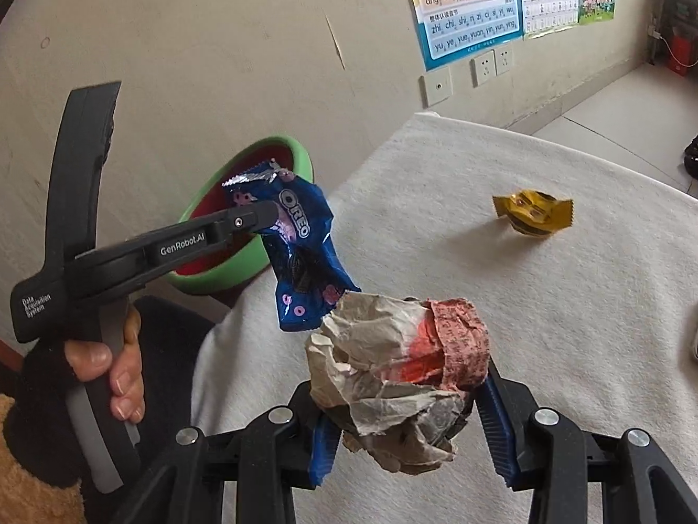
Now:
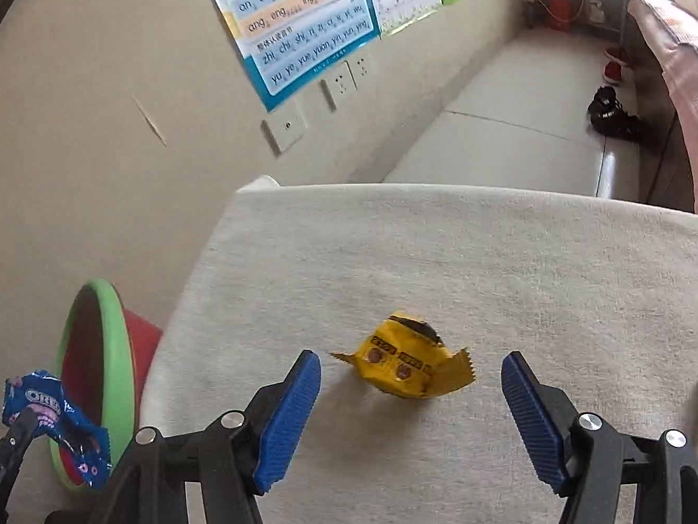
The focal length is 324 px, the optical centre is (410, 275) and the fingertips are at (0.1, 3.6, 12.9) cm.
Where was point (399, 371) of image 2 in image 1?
[531, 212]
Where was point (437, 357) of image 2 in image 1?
[554, 204]
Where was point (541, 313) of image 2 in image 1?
[609, 223]
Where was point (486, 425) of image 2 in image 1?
[569, 266]
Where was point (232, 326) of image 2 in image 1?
[408, 183]
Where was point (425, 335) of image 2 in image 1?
[548, 200]
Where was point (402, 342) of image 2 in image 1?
[535, 200]
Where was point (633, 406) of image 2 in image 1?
[657, 289]
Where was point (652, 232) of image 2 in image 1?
[687, 209]
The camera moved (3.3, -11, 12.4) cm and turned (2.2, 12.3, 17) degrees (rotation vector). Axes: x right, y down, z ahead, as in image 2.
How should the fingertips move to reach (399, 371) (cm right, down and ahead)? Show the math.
Same point in image 1: (531, 212)
Lens distortion: too large to triangulate
Depth ≈ 15.0 cm
Right of the camera ≈ -0.5 cm
Down from the camera ≈ 4.6 cm
Offset = (right, down, depth) - fingertips = (-0.5, 4.6, 15.0) - (0.1, 3.6, 12.9) = (-0.6, 1.0, 2.1) cm
Between the fingers? no
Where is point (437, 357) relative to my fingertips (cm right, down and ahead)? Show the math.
Same point in image 1: (554, 204)
Lens distortion: too large to triangulate
Depth ≈ 14.6 cm
Right of the camera = (x - centre x) · depth / focal length = (437 - 410) · 14.6 / 324 = 1.2 cm
Down from the camera = (y - centre y) · depth / focal length = (357 - 275) · 14.6 / 324 = 3.7 cm
Offset = (right, down, depth) - fingertips = (1.2, 3.7, 14.6) - (0.1, 3.6, 12.9) = (1.1, 0.1, 1.7) cm
Between the fingers? no
